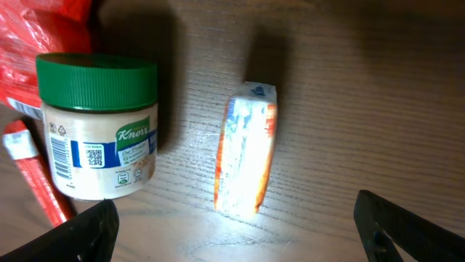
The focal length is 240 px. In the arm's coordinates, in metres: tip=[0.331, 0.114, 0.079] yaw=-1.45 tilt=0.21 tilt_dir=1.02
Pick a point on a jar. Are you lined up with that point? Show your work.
Jar: pixel (97, 88)
Spot straight below the gripper: (241, 174)
Gap right in the image: about -0.077 m
Gap up in the image: about 0.046 m
Image right, in the arm's axes = (cos(yaw), sin(yaw)) = (cos(-1.45), sin(-1.45)) = (0.121, -0.993)
Image up, in the arm's axes = (-sin(yaw), cos(yaw)) = (0.993, 0.121)
Move = gap right * image right + gap up * image up = -0.077 * (0.121, -0.993) + 0.046 * (0.993, 0.121) = (0.036, 0.082) m
New position = tip + move = (0.331, 0.114) + (0.036, 0.082) = (0.367, 0.196) m
Length of the move = sqrt(0.036^2 + 0.082^2) = 0.090 m
Lined up (within 0.02 m)? 0.090 >= 0.02, so no
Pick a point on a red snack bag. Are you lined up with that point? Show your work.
Red snack bag: pixel (18, 142)
Spot straight below the gripper: (241, 174)
Gap right in the image: about -0.209 m
Gap up in the image: about -0.012 m (measured parallel to the ground, though from here the point appears above the landing spot)
Image right, in the arm's axes = (cos(yaw), sin(yaw)) = (cos(-1.45), sin(-1.45)) = (0.121, -0.993)
Image up, in the arm's axes = (-sin(yaw), cos(yaw)) = (0.993, 0.121)
Move = gap right * image right + gap up * image up = -0.209 * (0.121, -0.993) + (-0.012) * (0.993, 0.121) = (-0.037, 0.206) m
New position = tip + move = (0.331, 0.114) + (-0.037, 0.206) = (0.294, 0.320) m
Length of the move = sqrt((-0.037)^2 + 0.206^2) = 0.209 m
Lined up (within 0.02 m)? 0.209 >= 0.02, so no
